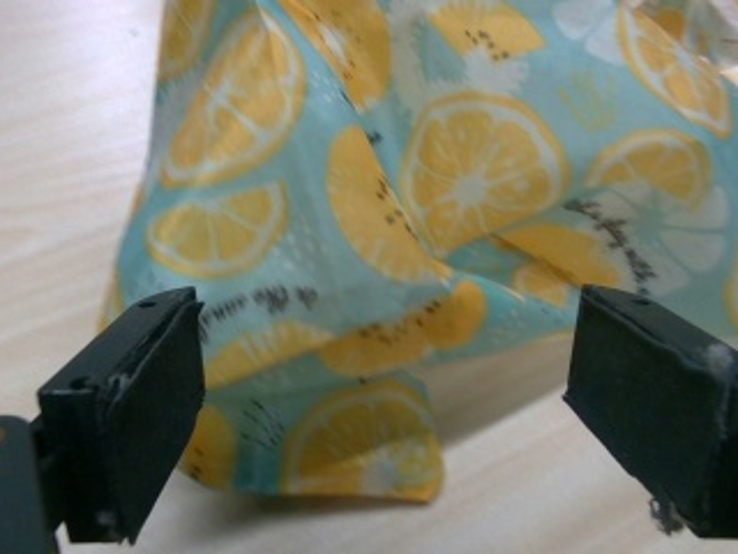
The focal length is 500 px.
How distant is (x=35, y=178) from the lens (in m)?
0.217

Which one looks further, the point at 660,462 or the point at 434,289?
the point at 434,289

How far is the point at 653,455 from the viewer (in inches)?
3.06

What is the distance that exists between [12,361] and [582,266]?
7.88 inches

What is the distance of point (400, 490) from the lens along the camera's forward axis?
145 mm

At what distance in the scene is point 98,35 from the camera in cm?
30.0

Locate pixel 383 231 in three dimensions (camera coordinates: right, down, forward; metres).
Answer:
(0.004, -0.011, 0.125)

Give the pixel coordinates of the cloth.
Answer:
(356, 382)

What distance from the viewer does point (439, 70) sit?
161mm

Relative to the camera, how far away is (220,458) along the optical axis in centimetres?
13.2

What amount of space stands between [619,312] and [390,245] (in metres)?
0.055

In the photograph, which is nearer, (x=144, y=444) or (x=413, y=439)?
(x=144, y=444)

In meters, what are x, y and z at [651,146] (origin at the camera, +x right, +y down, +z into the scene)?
(0.095, -0.044, 0.171)

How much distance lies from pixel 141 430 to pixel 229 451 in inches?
2.48

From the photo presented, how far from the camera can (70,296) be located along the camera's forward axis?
17.8cm

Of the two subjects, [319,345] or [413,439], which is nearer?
[319,345]

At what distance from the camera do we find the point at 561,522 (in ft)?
0.483

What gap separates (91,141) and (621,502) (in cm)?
26.2
